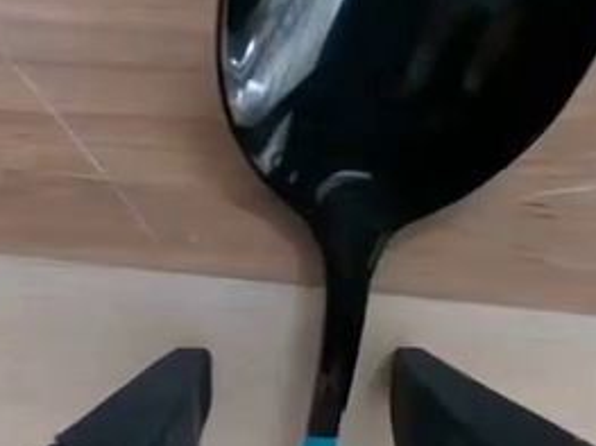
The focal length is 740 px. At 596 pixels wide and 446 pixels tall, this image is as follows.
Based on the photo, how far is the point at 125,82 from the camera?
82mm

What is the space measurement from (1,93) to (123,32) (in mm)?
15

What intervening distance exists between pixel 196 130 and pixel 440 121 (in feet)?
0.091

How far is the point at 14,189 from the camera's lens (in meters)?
0.085

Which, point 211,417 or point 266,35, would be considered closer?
point 266,35

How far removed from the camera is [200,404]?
0.095 m

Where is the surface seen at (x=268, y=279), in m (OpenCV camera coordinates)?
(-0.004, 0.007, 0.093)

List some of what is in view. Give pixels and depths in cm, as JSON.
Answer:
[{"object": "spoon", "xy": [445, 1], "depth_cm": 8.0}]

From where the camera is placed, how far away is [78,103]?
8.2 cm

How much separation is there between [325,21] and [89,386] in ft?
0.184

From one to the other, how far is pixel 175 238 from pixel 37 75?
0.025 m

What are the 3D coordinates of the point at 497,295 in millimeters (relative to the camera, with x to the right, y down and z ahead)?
(26, 9, 98)

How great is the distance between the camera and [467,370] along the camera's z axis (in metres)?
0.103

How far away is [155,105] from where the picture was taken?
0.273ft

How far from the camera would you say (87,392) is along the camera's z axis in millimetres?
97

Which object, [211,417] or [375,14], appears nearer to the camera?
[375,14]

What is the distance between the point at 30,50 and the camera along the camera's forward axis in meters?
0.079
